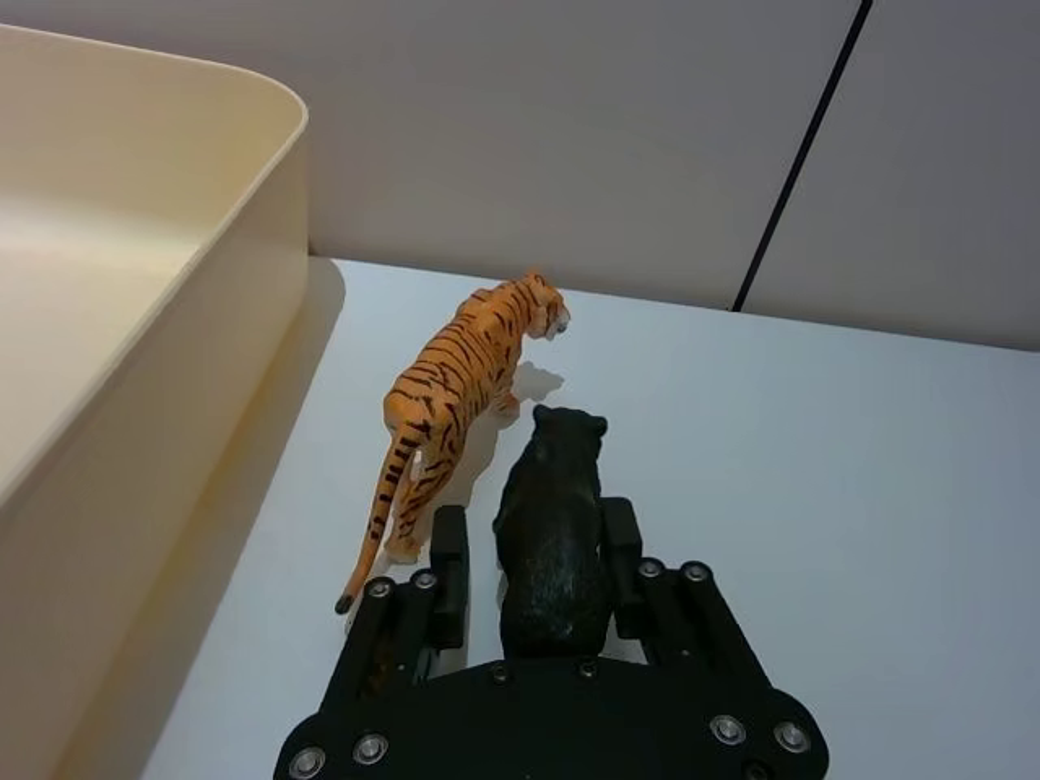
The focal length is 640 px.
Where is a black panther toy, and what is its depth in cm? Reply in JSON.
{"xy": [551, 514], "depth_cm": 15.5}
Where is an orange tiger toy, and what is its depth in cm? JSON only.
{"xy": [447, 381], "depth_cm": 17.6}
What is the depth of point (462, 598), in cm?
14.8
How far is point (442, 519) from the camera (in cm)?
16.5
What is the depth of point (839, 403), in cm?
27.5
